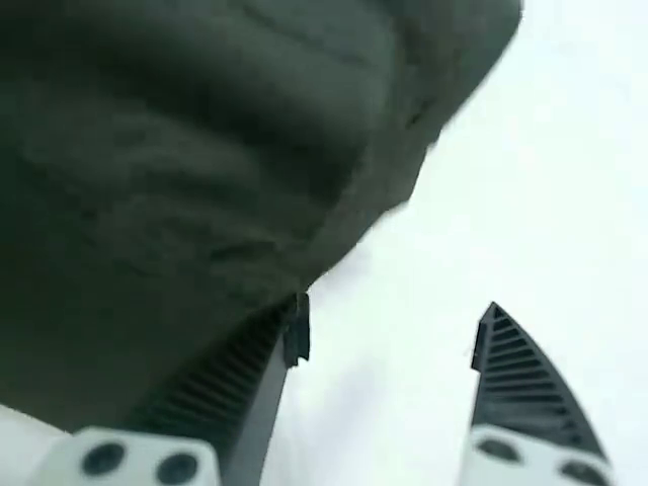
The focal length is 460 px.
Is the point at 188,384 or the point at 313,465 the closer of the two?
the point at 188,384

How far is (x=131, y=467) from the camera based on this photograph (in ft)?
0.228

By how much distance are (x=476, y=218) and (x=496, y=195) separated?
0.016 meters

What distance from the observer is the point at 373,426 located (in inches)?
7.13

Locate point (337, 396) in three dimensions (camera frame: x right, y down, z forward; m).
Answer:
(0.001, 0.059, 0.177)

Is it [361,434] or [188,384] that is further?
[361,434]

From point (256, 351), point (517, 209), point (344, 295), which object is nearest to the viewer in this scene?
point (256, 351)

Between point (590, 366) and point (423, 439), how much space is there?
0.089m

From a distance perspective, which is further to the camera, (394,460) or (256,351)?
(394,460)

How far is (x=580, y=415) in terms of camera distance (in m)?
0.083

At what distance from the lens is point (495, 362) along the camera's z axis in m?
0.097

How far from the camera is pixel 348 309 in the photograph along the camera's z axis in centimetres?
17.5

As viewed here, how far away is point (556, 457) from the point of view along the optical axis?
72mm

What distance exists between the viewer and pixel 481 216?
8.05 inches

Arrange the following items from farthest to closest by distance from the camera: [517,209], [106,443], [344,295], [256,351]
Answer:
[517,209], [344,295], [256,351], [106,443]

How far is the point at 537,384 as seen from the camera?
9.1 cm

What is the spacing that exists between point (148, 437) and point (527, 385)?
71 mm

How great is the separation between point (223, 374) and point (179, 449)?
2.4 centimetres

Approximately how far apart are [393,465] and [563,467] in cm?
12.6

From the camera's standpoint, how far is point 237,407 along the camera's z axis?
8.9 centimetres

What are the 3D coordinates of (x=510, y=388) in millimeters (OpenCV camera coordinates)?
(35, 28, 90)

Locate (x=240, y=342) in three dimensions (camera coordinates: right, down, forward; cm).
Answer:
(-2.2, 2.3, 10.8)

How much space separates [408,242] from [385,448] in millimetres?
83
